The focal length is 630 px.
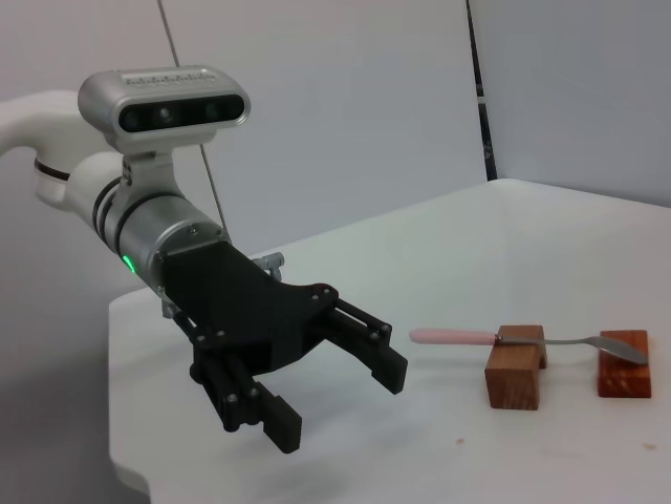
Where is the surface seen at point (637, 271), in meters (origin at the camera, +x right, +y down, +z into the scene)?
(0.261, 0.016, 0.566)

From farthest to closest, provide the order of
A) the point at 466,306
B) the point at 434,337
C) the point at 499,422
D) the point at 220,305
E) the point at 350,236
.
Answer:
the point at 350,236
the point at 466,306
the point at 434,337
the point at 499,422
the point at 220,305

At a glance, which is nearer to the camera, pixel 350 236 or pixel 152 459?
pixel 152 459

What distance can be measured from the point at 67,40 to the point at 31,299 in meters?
0.31

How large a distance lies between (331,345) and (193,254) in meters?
0.21

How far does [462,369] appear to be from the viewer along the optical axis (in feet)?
1.53

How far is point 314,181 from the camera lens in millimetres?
903

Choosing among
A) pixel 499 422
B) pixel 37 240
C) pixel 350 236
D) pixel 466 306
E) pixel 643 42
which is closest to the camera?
pixel 499 422

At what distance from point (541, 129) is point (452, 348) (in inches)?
19.01

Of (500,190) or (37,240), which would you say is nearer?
(37,240)

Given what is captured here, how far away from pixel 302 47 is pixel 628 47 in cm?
40.0

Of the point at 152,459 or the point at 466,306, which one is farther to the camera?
the point at 466,306

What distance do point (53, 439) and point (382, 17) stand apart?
0.71 m

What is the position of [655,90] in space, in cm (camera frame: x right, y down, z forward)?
(33.2, -17.2, 68.1)

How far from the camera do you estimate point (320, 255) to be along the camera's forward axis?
0.82 metres

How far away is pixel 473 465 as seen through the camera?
36.3 centimetres

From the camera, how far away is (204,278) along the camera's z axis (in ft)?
1.17

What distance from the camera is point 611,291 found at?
538mm

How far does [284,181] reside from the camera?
88.9 centimetres

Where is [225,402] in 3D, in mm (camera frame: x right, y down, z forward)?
(-56, 71, 303)

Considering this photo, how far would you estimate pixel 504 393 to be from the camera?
40.0cm

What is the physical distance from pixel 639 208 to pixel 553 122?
18.5 centimetres

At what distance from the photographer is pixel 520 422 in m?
0.39
